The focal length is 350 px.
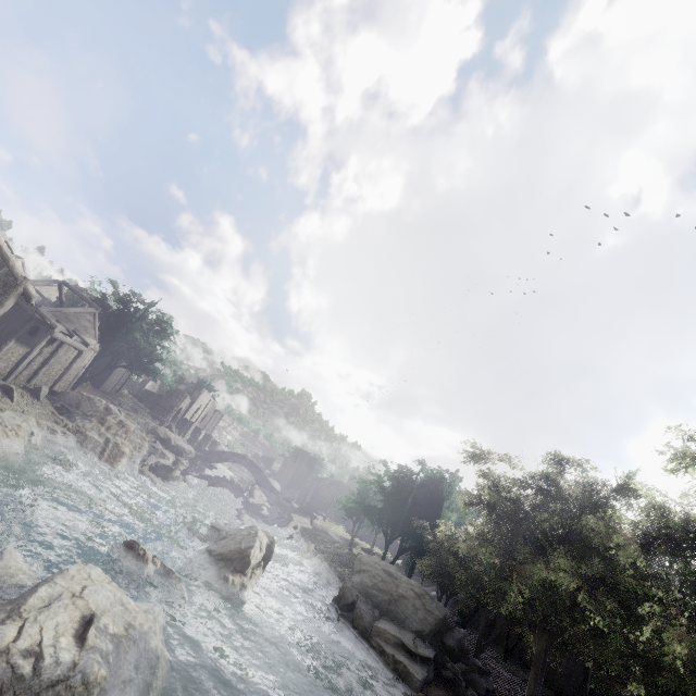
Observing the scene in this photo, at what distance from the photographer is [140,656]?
9852 mm

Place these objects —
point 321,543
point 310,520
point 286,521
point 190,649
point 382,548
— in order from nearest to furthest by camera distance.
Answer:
point 190,649
point 321,543
point 286,521
point 310,520
point 382,548

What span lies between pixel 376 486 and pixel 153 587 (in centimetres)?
2459

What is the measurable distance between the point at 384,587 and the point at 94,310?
33.9 m

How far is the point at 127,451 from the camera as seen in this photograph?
30.7m

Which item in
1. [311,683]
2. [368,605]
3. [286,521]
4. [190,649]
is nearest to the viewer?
[190,649]

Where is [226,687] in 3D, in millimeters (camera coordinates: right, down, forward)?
(-4179, 11711, 11992)

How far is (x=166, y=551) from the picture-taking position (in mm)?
18719

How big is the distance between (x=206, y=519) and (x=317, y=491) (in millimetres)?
36142

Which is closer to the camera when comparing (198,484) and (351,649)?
(351,649)

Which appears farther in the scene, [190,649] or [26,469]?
[26,469]

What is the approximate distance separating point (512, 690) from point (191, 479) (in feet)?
114

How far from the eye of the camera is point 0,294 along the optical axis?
65.8 feet

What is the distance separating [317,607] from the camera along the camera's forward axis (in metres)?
22.6

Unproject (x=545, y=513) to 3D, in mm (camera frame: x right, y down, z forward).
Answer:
(8481, 7126, 14953)

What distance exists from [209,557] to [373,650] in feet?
32.5

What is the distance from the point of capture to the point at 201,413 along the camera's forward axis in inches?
3046

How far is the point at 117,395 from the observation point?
52281mm

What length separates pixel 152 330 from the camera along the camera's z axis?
144 ft

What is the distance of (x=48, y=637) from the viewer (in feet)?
25.6

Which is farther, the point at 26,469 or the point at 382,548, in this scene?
the point at 382,548

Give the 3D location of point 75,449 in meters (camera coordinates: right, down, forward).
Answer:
(-20.40, 7.62, 26.06)

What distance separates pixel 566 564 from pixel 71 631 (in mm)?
15659
